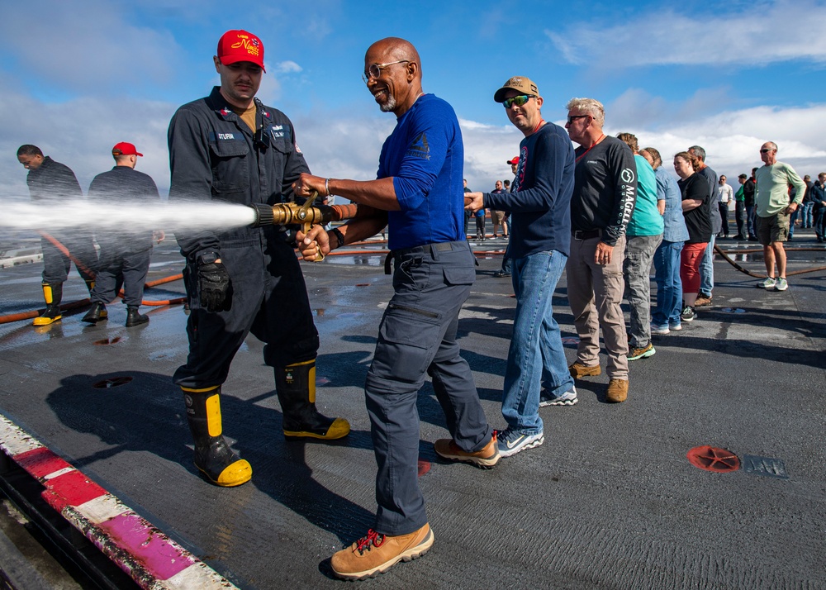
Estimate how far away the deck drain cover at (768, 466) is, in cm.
279.7
